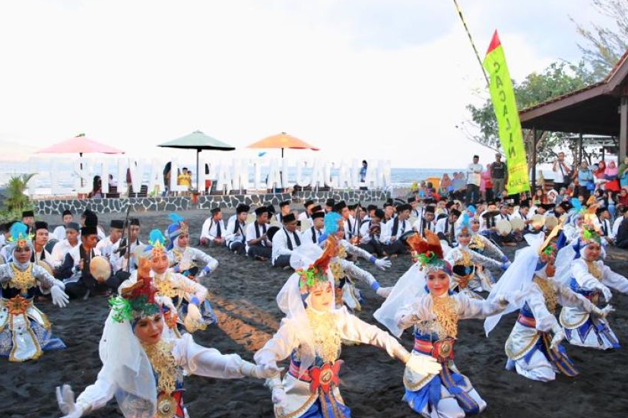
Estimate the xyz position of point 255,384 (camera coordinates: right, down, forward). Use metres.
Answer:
(-0.59, 1.80, 6.30)

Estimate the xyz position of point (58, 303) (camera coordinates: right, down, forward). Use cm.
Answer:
(-344, 128, 842)

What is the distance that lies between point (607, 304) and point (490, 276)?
236 centimetres

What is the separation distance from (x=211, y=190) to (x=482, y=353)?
1935cm

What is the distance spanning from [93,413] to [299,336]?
2.25m

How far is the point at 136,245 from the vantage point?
7286mm

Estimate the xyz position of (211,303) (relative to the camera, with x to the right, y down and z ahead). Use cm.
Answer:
(-162, 151, 976)

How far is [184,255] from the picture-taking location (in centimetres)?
834

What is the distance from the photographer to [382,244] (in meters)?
14.5

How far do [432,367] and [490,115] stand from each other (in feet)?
87.5

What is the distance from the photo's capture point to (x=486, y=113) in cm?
2968

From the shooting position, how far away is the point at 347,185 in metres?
27.2

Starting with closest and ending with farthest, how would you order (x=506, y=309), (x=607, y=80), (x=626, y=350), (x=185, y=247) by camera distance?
1. (x=506, y=309)
2. (x=626, y=350)
3. (x=185, y=247)
4. (x=607, y=80)

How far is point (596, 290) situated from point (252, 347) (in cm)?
423

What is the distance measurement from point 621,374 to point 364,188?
21.3 metres

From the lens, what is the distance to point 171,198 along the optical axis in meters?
23.1

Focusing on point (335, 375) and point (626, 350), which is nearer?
point (335, 375)

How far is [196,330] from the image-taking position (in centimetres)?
813

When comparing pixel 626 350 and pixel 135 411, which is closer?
pixel 135 411

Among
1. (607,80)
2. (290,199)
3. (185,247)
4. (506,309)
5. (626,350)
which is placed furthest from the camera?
(290,199)

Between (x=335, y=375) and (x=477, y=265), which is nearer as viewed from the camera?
(x=335, y=375)

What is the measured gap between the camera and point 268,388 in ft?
20.0

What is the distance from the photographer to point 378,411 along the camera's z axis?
5547 millimetres
